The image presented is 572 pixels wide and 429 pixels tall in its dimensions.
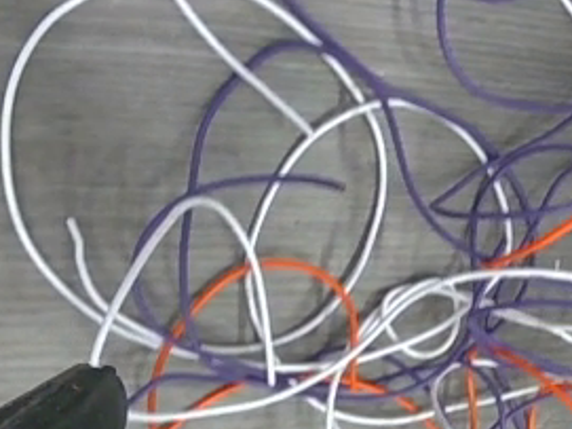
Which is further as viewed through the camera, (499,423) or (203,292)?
(499,423)

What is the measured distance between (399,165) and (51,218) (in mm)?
85

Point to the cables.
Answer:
(418,347)

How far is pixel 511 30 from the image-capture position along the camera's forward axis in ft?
0.752

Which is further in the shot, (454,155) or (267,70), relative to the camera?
(454,155)

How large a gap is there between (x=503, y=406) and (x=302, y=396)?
2.38 inches

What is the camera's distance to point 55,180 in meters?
0.203

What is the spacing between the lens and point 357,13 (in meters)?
0.215

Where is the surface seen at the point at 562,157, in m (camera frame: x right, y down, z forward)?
(0.083, -0.017, 0.243)

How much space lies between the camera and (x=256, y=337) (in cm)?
22.7

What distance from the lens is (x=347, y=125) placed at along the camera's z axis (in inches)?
8.71

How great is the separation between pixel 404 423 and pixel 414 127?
90mm

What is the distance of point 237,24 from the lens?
0.680 ft

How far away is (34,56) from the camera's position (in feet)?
0.642

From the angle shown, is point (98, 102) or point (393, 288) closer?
point (98, 102)

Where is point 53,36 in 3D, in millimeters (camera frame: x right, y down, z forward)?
(-51, -39, 196)

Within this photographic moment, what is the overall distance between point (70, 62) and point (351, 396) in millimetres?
109

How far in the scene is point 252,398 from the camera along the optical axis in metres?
0.232
